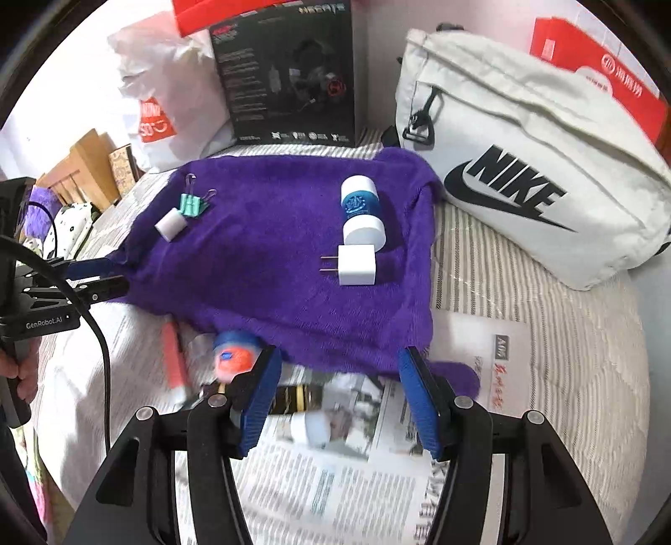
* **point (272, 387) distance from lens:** 0.10 m
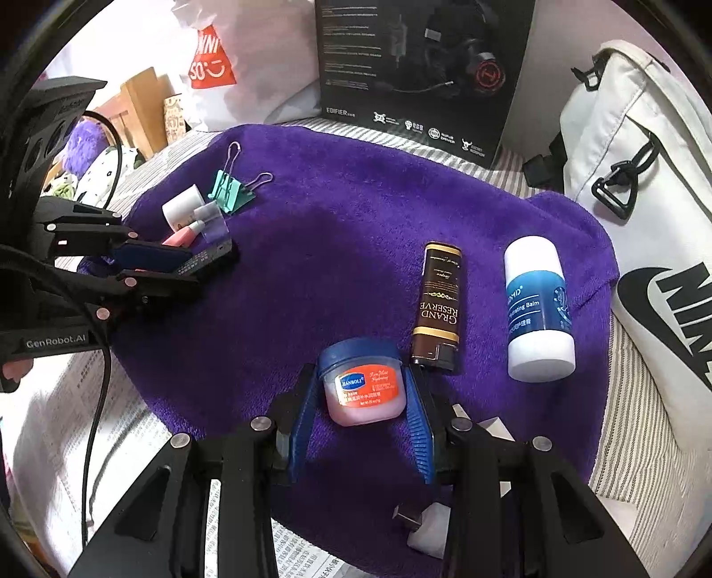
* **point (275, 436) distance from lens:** 0.07 m
